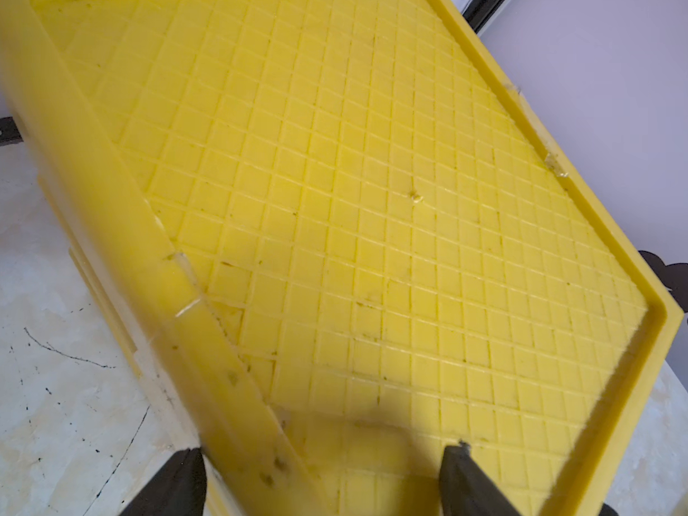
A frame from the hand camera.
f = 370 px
excess range of the surface at (588, 13) relative to the surface at (89, 405) (cm) = 33
the surface at (598, 287) distance from viewpoint (cm) = 16
the surface at (467, 447) range from camera (cm) = 10
the surface at (164, 60) camera distance (cm) = 10
